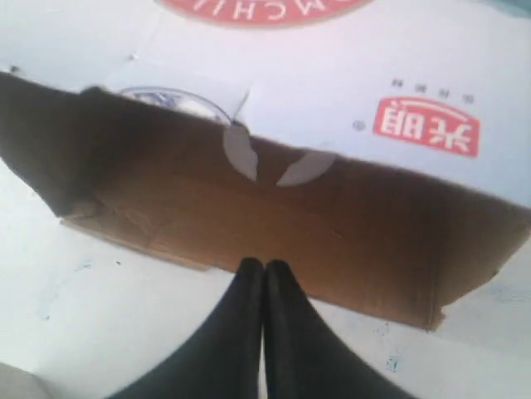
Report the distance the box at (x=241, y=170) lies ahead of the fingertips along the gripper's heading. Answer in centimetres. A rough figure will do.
15 cm or so.
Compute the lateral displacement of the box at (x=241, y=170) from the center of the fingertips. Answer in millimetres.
13 mm to the left to line up with the box at (x=241, y=170).
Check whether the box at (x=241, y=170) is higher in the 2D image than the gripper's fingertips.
Yes.
